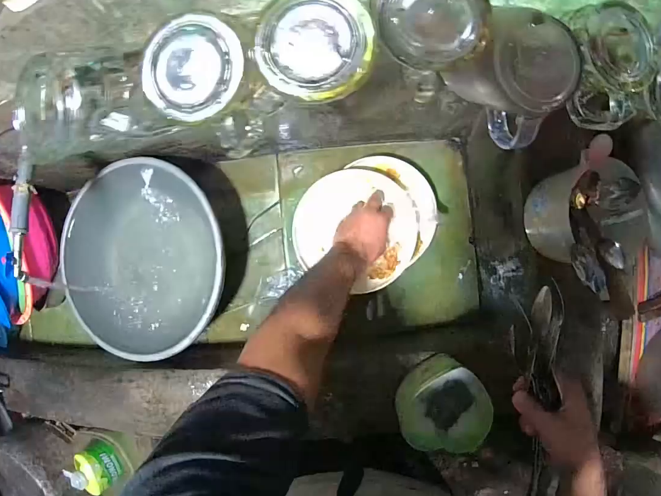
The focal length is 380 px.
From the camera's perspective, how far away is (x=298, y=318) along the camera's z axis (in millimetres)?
375

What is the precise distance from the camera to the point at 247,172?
786mm

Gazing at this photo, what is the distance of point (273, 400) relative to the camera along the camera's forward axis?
27.9cm

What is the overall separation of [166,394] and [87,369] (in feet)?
0.690

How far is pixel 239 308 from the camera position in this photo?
779mm

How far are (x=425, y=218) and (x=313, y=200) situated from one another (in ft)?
0.716

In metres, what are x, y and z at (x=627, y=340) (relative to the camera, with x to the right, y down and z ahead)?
(0.848, 0.281, 0.804)

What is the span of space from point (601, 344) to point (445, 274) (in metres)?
0.363

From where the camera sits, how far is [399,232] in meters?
0.688

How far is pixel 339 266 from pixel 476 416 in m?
0.325

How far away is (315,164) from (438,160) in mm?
268

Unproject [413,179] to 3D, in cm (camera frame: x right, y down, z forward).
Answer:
(16.1, -13.3, 71.0)

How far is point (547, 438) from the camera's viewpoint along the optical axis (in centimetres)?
30.7

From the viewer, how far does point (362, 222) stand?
60.7cm

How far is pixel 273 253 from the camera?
78.9 cm

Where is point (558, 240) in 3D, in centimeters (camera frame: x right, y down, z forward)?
(28.6, -0.7, 40.7)

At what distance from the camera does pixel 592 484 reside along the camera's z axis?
0.267 m
